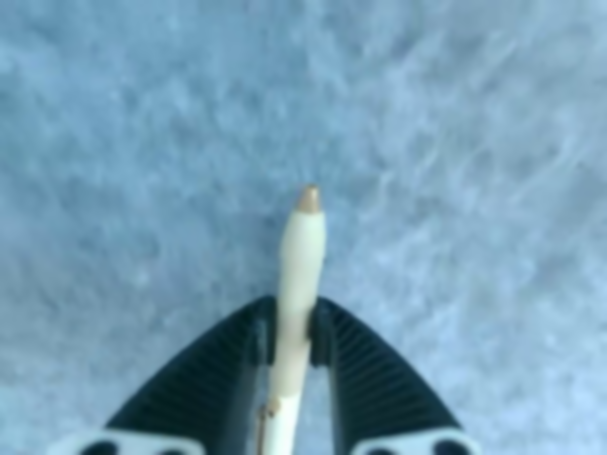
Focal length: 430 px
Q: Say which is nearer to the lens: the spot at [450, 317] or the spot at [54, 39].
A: The spot at [54, 39].
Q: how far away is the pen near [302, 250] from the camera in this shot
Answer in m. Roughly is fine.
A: 0.11 metres.
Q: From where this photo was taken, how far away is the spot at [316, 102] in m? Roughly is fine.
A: 0.10 metres.
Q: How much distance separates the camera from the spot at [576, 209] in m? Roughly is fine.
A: 0.12 metres.
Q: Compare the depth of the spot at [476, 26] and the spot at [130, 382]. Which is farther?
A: The spot at [130, 382].
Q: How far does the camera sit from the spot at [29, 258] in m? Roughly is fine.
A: 0.13 metres.
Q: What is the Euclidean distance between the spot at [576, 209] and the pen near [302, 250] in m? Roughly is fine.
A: 0.07 metres.
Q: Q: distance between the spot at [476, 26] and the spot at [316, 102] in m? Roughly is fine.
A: 0.04 metres.
